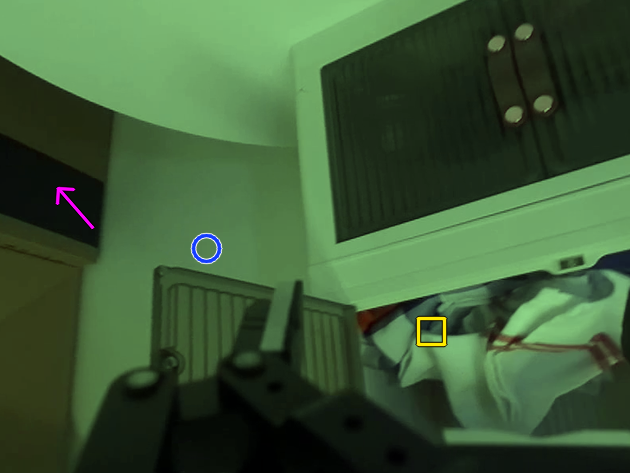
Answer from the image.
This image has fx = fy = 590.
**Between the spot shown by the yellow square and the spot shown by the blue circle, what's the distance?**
about 610mm

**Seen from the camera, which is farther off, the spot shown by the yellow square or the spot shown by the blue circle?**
the spot shown by the blue circle

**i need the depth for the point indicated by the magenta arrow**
about 1162mm

